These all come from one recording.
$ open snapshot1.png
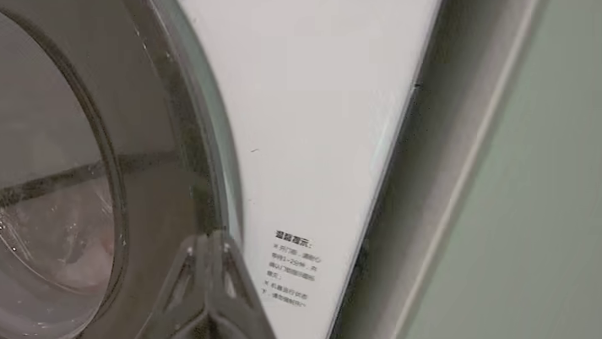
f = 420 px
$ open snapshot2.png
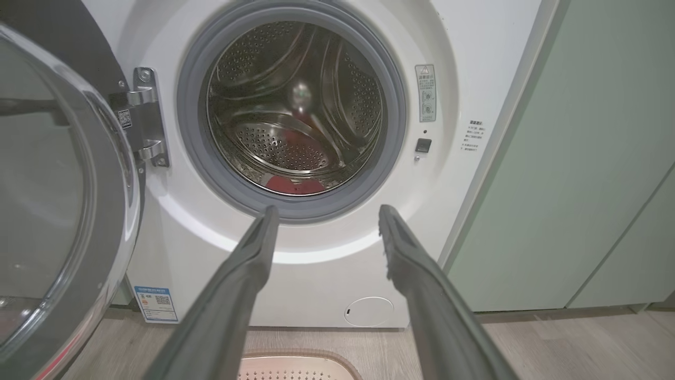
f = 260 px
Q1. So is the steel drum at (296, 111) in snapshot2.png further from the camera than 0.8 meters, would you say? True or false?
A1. False.

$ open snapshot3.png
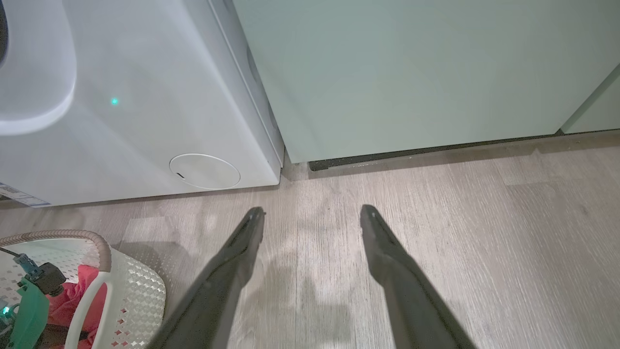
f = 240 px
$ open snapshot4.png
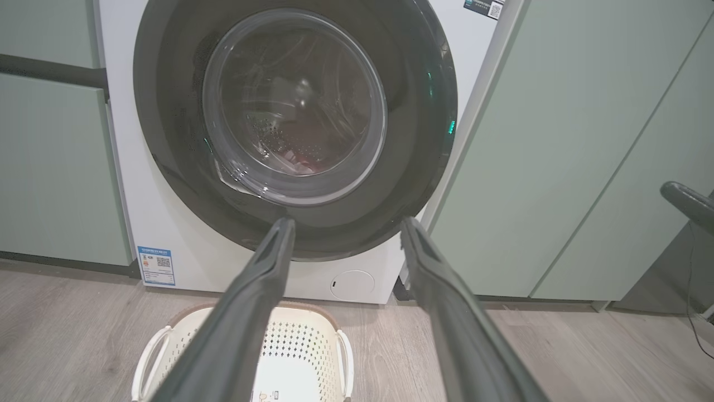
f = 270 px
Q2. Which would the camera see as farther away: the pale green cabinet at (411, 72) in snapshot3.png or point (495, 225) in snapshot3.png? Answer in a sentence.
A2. Point (495, 225) in snapshot3.png is farther.

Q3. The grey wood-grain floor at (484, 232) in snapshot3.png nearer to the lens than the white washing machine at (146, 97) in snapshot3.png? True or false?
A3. False.

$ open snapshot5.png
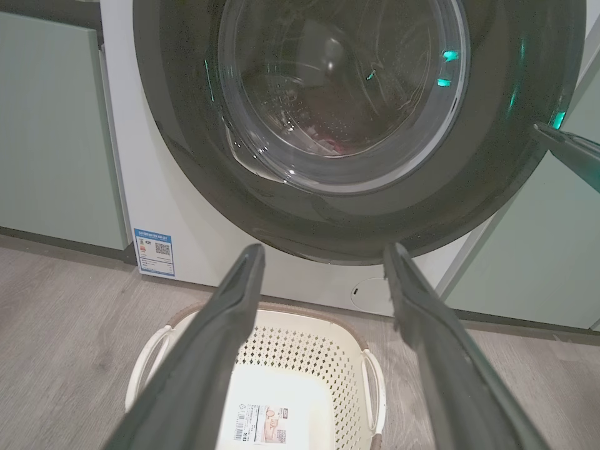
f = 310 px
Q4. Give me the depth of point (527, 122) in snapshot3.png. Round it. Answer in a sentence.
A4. The depth is 0.31 meters.

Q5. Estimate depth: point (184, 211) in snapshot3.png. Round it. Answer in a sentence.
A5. It's 0.46 meters away.

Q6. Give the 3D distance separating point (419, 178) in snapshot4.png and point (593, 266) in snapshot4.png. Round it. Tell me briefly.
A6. About 0.74 meters apart.

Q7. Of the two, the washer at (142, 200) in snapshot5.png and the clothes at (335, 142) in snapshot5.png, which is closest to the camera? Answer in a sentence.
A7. That's the clothes.

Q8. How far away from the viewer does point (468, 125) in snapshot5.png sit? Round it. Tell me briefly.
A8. Roughly 0.38 meters from the viewpoint.

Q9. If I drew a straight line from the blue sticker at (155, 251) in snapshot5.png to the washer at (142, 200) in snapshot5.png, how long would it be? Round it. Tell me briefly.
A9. roughly 0.12 meters

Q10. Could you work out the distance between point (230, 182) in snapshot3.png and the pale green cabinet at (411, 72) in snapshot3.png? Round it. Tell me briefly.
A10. Looks like 0.32 meters.

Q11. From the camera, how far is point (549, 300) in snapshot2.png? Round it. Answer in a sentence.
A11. I'd estimate 0.64 meters.

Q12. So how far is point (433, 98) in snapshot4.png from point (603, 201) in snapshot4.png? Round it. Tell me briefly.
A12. Estimated: 0.61 meters.

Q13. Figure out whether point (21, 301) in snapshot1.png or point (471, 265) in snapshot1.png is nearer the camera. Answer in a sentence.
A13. Point (471, 265) in snapshot1.png is closer.

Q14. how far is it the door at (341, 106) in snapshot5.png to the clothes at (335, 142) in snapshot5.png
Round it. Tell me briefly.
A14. ~0.06 meters

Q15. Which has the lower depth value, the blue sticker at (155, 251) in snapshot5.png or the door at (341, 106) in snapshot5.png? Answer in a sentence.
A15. It looks like the door is nearer.

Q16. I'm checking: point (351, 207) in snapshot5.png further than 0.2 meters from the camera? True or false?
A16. True.

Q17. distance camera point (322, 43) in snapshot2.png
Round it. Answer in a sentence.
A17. Its depth is about 0.34 meters.

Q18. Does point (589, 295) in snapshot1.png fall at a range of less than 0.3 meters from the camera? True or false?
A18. True.

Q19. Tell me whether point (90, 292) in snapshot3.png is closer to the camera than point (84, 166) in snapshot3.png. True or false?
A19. True.

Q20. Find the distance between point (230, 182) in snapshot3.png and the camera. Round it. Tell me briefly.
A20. 0.41 meters or so.

